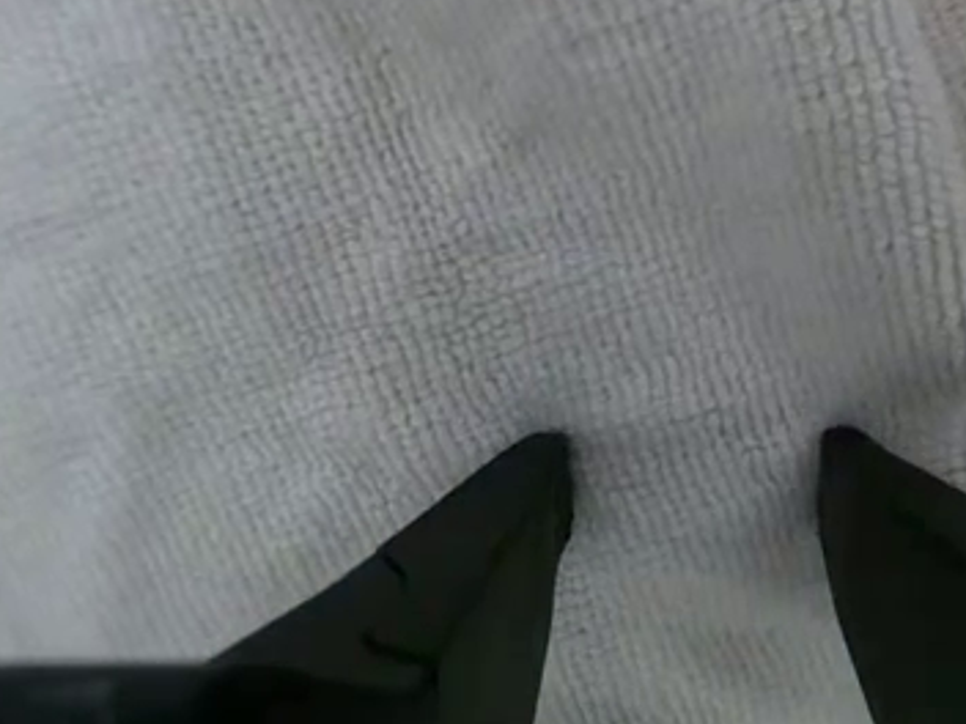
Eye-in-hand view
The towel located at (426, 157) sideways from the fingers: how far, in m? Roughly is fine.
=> 0.03 to the left
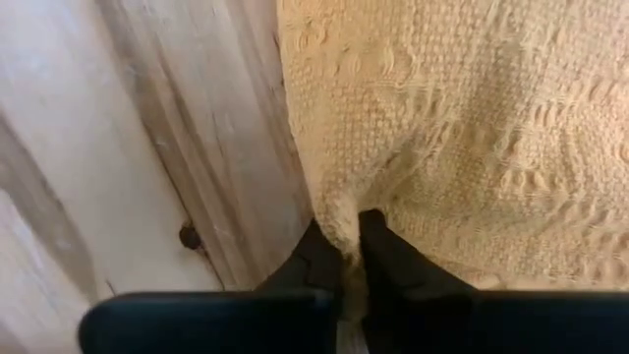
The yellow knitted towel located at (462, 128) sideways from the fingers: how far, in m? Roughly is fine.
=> 0.03 to the right
